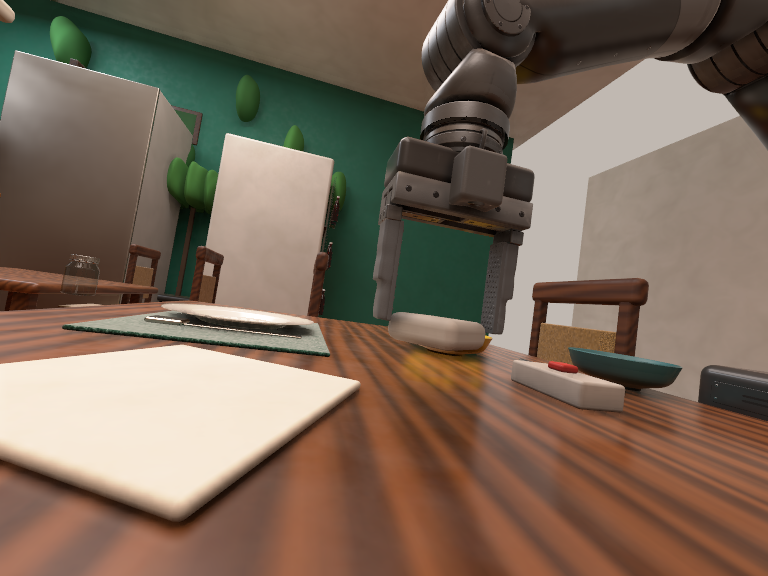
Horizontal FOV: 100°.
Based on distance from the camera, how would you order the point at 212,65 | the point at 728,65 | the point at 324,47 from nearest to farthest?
the point at 728,65 < the point at 324,47 < the point at 212,65

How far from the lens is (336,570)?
0.10 metres

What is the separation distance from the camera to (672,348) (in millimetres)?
4195

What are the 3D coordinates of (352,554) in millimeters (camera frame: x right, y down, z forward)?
(-10, 84, 102)

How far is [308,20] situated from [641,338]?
5.77 metres

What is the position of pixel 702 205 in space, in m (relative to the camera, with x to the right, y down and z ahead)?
(4.049, -1.049, 4.116)

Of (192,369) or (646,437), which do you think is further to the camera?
(646,437)

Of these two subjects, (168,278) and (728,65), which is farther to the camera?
(168,278)

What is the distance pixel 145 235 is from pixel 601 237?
6.42 meters

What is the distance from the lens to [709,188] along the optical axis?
13.355 ft

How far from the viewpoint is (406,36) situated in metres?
3.35

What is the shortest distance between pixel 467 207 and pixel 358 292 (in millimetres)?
4097

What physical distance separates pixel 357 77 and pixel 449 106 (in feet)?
15.13

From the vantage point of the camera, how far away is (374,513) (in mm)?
124

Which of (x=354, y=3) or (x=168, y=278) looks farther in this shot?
(x=168, y=278)

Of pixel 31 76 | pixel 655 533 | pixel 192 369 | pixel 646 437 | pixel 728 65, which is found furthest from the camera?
pixel 31 76

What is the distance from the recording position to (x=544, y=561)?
0.11 meters

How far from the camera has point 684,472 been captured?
8.30 inches

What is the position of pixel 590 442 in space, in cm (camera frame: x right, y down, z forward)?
(15.5, 11.6, 24.3)

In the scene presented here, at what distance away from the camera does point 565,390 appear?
1.181ft

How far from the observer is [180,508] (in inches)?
4.07

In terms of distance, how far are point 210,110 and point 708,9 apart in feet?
15.54

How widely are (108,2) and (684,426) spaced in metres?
5.56
